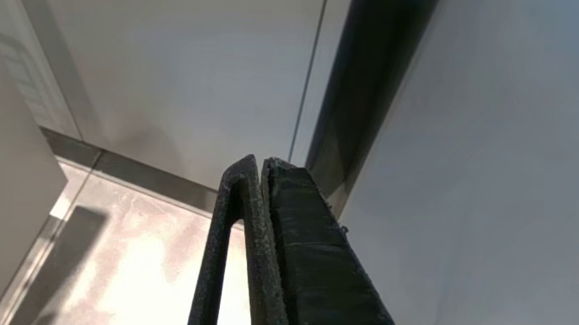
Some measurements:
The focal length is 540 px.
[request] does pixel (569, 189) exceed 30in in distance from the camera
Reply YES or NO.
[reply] NO
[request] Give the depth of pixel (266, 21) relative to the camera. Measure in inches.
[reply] 17.9in
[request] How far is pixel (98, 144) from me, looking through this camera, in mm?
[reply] 800mm
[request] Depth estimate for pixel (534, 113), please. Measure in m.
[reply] 0.333m
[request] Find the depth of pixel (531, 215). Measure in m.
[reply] 0.418m
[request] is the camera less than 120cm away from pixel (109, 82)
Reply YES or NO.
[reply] YES
